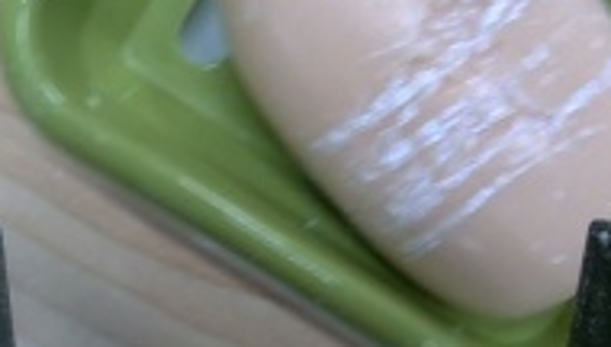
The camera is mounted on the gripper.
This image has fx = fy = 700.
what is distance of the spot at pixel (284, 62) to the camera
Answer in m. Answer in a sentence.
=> The estimated depth of the spot at pixel (284, 62) from the camera is 0.12 m.
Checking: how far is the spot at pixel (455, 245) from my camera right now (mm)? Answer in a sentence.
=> In this image, the depth of the spot at pixel (455, 245) is roughly 122 mm.
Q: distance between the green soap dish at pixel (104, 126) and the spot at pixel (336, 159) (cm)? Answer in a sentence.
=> The segment joining the green soap dish at pixel (104, 126) and the spot at pixel (336, 159) has a length of 4 cm.
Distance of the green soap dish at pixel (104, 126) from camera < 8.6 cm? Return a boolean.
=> False
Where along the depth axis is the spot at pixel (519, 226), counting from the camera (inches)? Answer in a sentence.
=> In this image, the depth of the spot at pixel (519, 226) is roughly 5 in.
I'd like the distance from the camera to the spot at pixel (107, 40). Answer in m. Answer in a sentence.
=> The spot at pixel (107, 40) is at a depth of 0.13 m.
